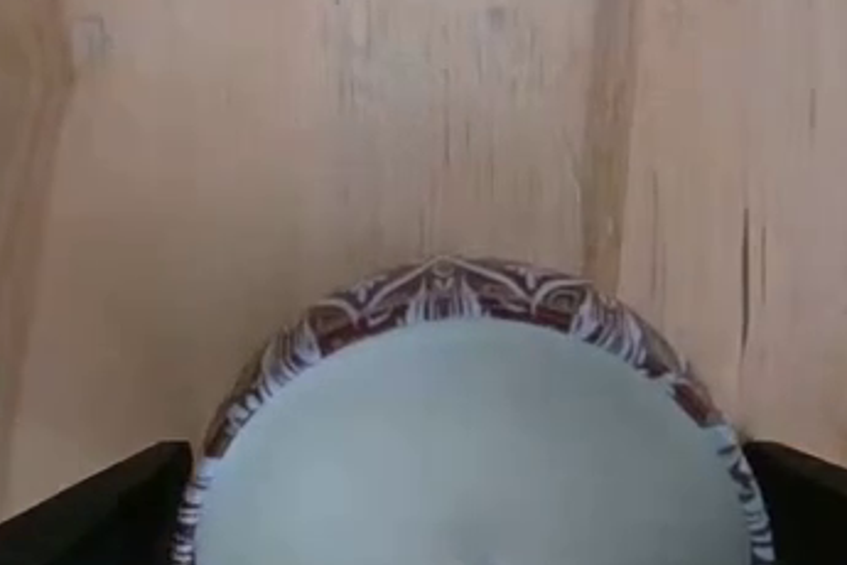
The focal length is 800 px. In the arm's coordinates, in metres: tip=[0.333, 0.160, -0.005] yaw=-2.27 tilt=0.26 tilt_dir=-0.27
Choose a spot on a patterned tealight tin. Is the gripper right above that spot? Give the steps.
Patterned tealight tin: pixel (467, 546)
Where the gripper would land: (485, 471)
Error right in the image ≈ -0.002 m
Error up in the image ≈ -0.003 m
Image right, in the arm's axes = (cos(yaw), sin(yaw)) = (cos(-2.27), sin(-2.27)) = (-0.644, -0.765)
Image up, in the arm's axes = (-sin(yaw), cos(yaw)) = (0.765, -0.644)
Move = error right × image right + error up × image up = -0.002 × (-0.644, -0.765) + (-0.003) × (0.765, -0.644) = (-0.001, 0.003) m
Goal = tip + move = (0.333, 0.160) + (-0.001, 0.003) = (0.332, 0.163) m
Distance to move = √((-0.001)² + 0.003²) = 0.003 m
Lined up (within 0.02 m)? 0.003 < 0.02, so yes
